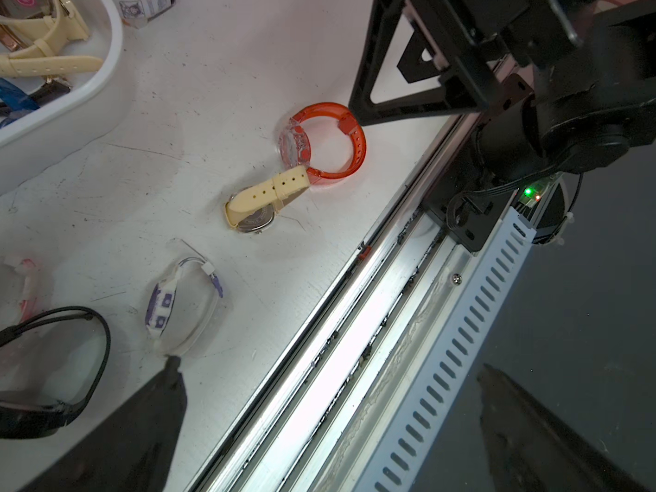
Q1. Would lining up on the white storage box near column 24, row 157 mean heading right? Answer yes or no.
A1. No.

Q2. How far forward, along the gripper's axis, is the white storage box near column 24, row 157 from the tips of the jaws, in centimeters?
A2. 11.7 cm.

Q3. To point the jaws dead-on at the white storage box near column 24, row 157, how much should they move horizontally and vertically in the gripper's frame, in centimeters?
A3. 18.1 cm to the left / 3.1 cm up.

